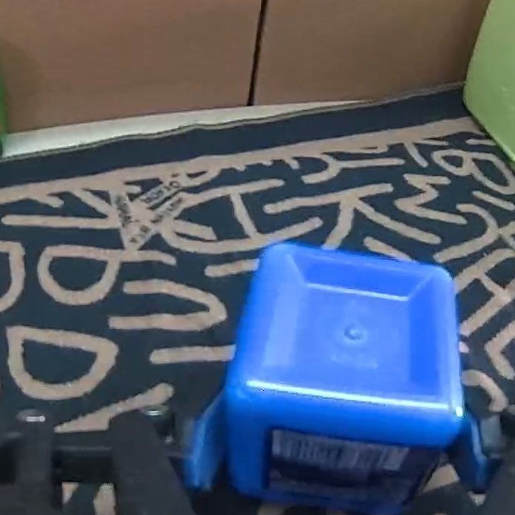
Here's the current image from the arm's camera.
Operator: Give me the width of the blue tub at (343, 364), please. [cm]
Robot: Around 5.0 cm.
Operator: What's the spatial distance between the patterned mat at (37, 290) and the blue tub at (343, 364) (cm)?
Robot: Around 13.0 cm.
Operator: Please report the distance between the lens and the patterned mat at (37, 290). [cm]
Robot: Around 18.3 cm.
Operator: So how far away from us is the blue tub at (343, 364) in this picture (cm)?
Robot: Around 11.8 cm.
